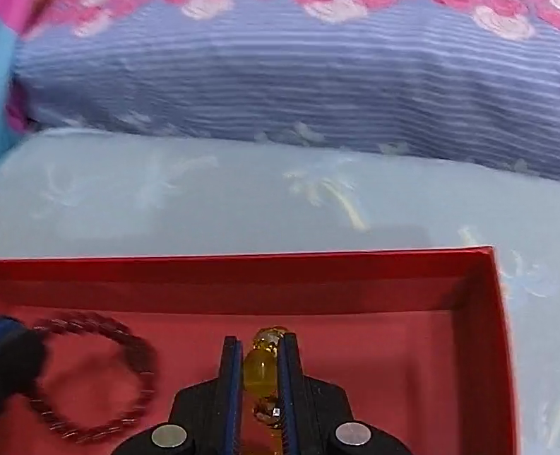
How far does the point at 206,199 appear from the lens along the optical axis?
0.229m

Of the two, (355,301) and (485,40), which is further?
(485,40)

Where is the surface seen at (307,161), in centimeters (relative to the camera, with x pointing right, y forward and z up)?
(1.5, 23.2, 3.5)

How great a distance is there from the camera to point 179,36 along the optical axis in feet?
0.874

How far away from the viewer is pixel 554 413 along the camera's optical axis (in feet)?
0.450

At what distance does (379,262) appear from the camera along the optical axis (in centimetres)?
14.4

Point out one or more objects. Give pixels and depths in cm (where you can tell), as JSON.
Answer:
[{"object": "yellow bead bracelet", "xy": [265, 376]}, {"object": "shallow red tray", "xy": [484, 319], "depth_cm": 13.4}]

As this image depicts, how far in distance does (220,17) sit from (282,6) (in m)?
0.042

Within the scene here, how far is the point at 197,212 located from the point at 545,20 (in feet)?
0.801

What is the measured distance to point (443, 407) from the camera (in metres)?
0.149

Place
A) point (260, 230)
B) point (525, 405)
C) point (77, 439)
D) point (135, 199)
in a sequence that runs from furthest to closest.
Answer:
1. point (135, 199)
2. point (260, 230)
3. point (77, 439)
4. point (525, 405)

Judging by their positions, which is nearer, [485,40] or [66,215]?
[485,40]

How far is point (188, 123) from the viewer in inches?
11.62

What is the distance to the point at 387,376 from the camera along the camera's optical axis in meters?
0.160

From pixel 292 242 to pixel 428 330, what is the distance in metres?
0.075

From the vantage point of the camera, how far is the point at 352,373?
16.3cm

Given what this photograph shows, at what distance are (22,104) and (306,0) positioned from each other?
266 millimetres

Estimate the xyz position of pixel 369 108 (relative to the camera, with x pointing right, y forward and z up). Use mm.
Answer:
(53, 246, 70)
